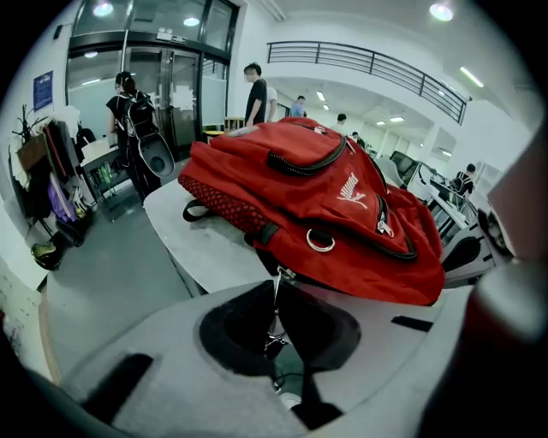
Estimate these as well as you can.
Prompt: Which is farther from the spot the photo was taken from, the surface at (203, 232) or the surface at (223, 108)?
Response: surface at (223, 108)

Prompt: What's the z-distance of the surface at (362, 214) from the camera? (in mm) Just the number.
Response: 159

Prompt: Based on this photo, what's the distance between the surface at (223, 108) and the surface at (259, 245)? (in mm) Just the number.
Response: 4172

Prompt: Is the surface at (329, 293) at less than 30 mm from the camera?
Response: no

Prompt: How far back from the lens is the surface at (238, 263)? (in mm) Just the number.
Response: 124

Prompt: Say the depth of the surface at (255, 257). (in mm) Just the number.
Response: 131

